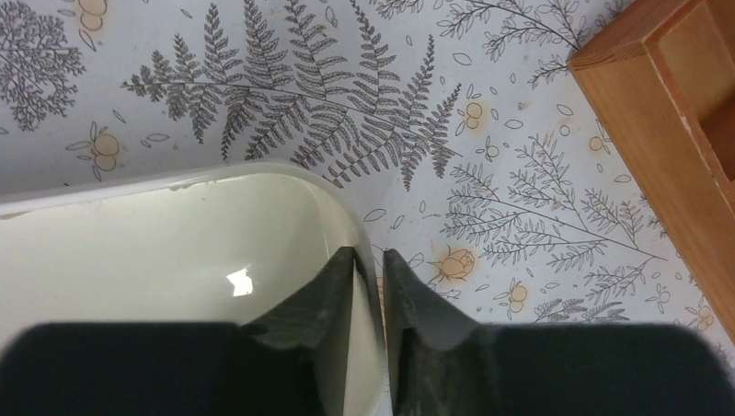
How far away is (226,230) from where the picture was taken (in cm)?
18.4

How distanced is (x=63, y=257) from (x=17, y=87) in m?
0.073

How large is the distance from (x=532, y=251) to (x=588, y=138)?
0.235ft

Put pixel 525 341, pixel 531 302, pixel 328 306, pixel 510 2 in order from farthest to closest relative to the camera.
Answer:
1. pixel 531 302
2. pixel 510 2
3. pixel 328 306
4. pixel 525 341

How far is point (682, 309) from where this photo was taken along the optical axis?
0.258 metres

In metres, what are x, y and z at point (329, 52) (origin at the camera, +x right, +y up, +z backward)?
(-0.018, 0.074, -0.189)

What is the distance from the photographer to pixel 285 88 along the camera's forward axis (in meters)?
0.187

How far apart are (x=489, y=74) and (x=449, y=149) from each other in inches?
1.74

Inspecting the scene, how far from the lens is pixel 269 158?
191 mm

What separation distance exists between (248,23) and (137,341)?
7.03 inches

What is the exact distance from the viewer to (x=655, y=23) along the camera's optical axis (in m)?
0.171

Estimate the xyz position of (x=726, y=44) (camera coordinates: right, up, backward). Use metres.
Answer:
(0.208, 0.095, -0.227)

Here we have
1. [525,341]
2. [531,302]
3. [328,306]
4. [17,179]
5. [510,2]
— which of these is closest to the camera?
[525,341]

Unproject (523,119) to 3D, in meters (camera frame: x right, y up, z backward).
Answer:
(0.085, 0.048, -0.214)

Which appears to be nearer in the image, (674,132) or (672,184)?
(674,132)

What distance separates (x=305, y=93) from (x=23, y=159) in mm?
126

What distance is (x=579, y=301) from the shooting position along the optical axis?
0.790ft

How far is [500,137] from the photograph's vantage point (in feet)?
0.699

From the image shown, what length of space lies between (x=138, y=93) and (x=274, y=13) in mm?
71

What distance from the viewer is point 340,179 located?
199 mm

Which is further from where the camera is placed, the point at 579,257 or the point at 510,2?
the point at 579,257

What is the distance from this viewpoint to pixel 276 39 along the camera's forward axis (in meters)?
0.183

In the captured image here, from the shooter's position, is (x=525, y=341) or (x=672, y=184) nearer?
(x=525, y=341)
